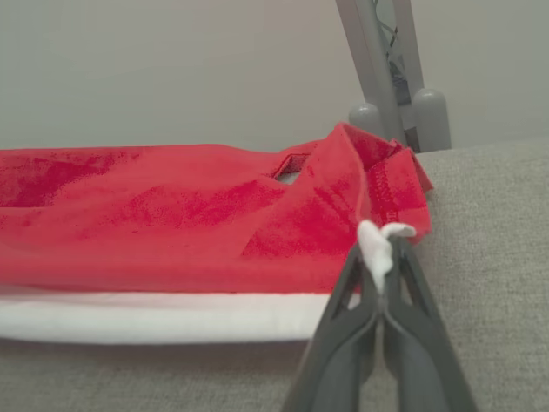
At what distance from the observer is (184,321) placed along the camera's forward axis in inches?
6.56

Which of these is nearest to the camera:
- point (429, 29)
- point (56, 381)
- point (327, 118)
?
point (56, 381)

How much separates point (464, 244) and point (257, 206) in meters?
0.097

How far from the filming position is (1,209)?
25.4 centimetres

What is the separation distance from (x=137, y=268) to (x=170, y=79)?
385 mm

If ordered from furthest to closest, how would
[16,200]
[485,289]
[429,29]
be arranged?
[429,29] > [16,200] > [485,289]

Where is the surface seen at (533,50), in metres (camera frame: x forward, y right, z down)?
(0.387, 0.263, -0.159)

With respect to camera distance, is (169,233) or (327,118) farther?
(327,118)

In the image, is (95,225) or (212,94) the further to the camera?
(212,94)

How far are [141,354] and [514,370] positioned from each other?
14.7 centimetres

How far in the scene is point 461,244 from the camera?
0.177 meters

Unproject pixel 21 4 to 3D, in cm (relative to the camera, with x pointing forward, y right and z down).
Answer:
(50.0, -26.4, -21.3)

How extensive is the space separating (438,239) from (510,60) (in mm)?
325

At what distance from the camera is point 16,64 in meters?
0.562

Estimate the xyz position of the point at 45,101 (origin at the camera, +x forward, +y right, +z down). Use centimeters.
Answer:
(59.6, -27.9, -13.1)

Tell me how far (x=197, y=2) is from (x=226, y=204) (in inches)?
12.40

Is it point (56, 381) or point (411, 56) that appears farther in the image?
point (411, 56)

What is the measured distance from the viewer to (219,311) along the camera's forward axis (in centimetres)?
16.1

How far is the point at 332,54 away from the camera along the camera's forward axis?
0.450 metres

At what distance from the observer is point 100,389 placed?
19.1 cm

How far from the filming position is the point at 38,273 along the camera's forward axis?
204 mm

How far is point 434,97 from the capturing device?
18.19 inches

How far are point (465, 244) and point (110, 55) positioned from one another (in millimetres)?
473
